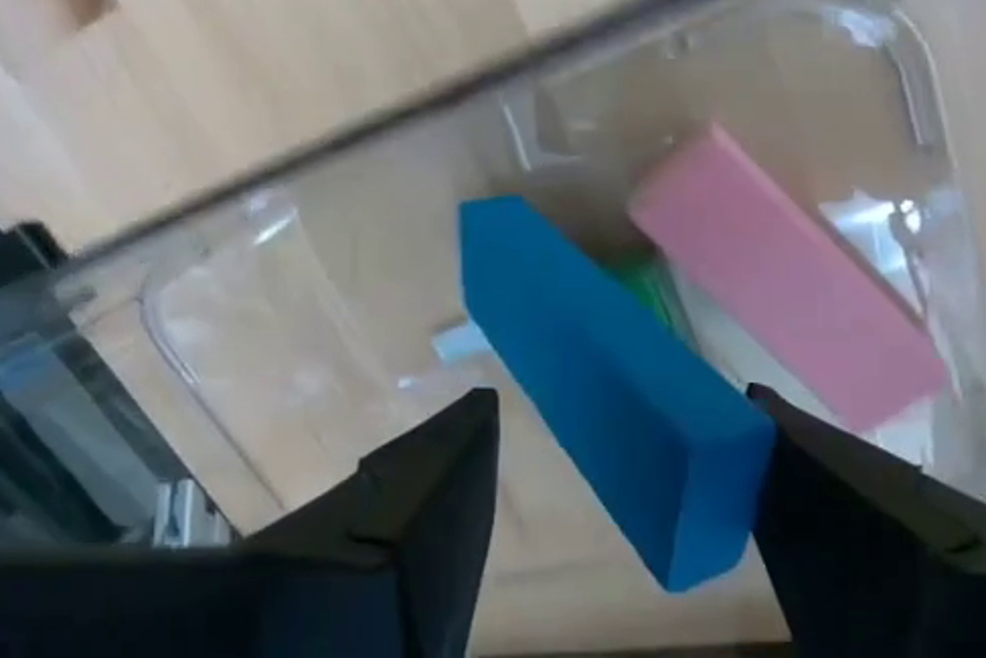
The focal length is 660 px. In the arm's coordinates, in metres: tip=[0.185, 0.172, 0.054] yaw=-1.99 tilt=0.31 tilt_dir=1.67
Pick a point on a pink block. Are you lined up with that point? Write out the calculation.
Pink block: pixel (780, 284)
Spot straight below the gripper: (670, 264)
Offset right in the image ≈ 0.025 m
Offset up in the image ≈ 0.006 m (as if seen from straight overhead; perspective puts the point's pixel below the landing spot)
Image right, in the arm's axes = (cos(yaw), sin(yaw)) = (cos(-1.99), sin(-1.99)) = (-0.407, -0.913)
Image up, in the arm's axes = (-sin(yaw), cos(yaw)) = (0.913, -0.407)
Move = offset right × image right + offset up × image up = 0.025 × (-0.407, -0.913) + 0.006 × (0.913, -0.407) = (-0.005, -0.025) m
Target = tip + move = (0.185, 0.172) + (-0.005, -0.025) = (0.180, 0.147) m
Distance to move = √((-0.005)² + (-0.025)²) = 0.025 m
Lined up (within 0.02 m)? 0.025 ≥ 0.02, so no
